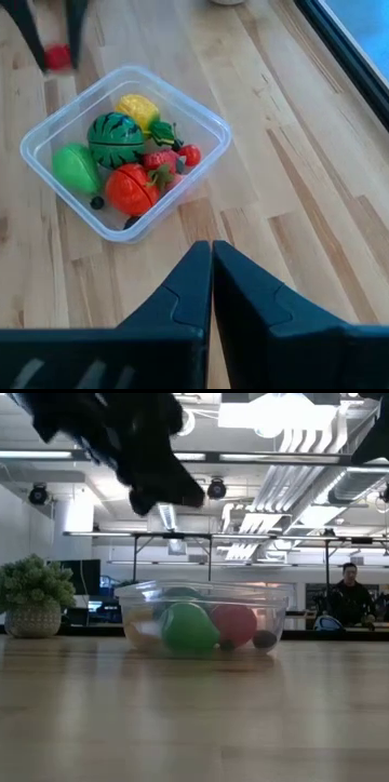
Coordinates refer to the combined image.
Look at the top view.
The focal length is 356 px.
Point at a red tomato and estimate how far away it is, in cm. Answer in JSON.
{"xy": [129, 188], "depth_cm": 35.1}
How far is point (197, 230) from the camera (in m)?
0.38
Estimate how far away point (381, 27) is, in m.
1.66
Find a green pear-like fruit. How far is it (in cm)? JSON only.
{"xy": [76, 168], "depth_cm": 37.5}
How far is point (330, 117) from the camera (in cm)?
44.2
